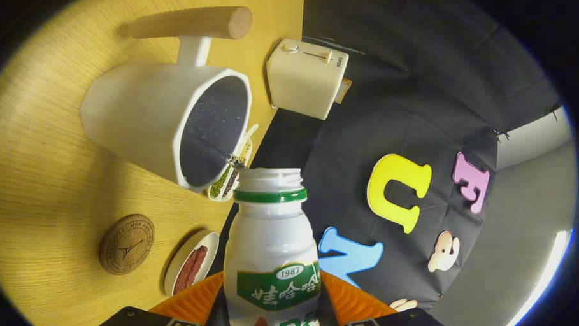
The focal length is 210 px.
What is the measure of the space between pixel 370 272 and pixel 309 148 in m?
0.583

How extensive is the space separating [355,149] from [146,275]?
0.714m

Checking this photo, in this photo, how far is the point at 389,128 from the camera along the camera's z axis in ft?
2.380

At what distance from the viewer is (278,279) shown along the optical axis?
0.268 feet

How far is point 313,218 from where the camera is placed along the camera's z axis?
682mm

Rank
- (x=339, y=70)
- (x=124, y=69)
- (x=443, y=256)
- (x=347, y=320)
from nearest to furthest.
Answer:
(x=347, y=320), (x=124, y=69), (x=339, y=70), (x=443, y=256)

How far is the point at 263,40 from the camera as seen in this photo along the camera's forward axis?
32.6 centimetres

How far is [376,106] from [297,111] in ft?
1.241

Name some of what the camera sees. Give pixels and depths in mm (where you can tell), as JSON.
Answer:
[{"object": "wooden table", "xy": [48, 195]}, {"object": "cup", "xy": [169, 119], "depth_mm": 71}, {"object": "bottle", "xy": [272, 272], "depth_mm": 82}, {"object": "cream toaster", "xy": [307, 77], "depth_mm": 391}, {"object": "round cork coaster", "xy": [127, 244], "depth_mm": 158}]

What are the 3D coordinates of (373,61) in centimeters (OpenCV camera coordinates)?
(37.2, -52.5, 76.6)

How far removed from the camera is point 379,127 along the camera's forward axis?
726 millimetres

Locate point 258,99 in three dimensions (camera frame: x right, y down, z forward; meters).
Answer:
(-0.069, -0.175, 0.470)

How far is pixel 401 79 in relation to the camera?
29.70 inches

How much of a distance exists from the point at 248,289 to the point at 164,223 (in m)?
0.234

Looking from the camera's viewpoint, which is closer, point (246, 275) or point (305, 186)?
point (246, 275)

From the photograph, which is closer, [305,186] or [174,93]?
[174,93]

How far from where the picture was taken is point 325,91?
16.40 inches

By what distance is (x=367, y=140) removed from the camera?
2.358ft
